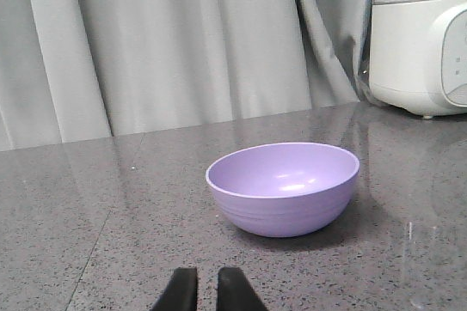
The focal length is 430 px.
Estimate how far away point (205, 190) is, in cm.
50.3
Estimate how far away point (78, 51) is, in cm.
74.2
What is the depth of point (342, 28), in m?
0.782
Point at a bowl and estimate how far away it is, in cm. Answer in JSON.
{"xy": [276, 189], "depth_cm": 42.9}
